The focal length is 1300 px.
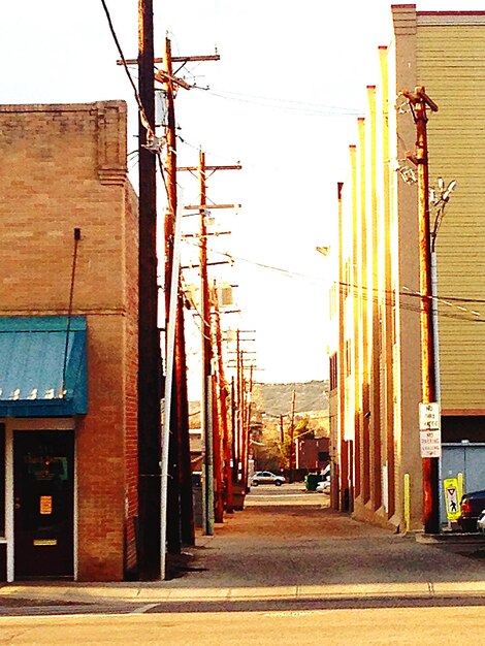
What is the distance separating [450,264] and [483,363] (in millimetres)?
2780

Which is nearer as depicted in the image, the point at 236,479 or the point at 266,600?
the point at 266,600

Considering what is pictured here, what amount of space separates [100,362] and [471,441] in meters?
17.7

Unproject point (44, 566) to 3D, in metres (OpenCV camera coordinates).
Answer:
(-3.15, 3.88, 20.81)

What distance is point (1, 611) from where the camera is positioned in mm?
16984

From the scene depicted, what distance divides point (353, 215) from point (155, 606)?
35363 mm

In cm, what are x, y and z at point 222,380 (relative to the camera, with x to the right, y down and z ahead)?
(-96, 274, 6238)

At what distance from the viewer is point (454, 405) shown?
34719 mm

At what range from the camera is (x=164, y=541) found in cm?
2067

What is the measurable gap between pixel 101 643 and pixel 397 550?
539 inches

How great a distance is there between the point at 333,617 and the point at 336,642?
2590 millimetres

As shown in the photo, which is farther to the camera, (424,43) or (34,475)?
(424,43)

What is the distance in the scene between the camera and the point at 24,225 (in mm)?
21125

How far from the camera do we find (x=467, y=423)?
36.1 metres

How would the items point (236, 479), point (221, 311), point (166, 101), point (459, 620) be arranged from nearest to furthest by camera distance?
point (459, 620) → point (166, 101) → point (221, 311) → point (236, 479)

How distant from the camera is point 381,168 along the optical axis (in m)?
39.2

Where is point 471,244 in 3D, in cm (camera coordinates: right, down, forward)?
(610, -211, 3481)

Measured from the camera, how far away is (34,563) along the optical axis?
20828 millimetres

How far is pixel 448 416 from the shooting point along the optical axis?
35219 millimetres

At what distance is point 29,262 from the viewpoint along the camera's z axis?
21.0 m

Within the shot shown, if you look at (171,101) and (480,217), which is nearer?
(171,101)

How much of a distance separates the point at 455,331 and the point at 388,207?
15.6 feet

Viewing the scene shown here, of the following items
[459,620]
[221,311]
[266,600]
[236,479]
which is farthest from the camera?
[236,479]
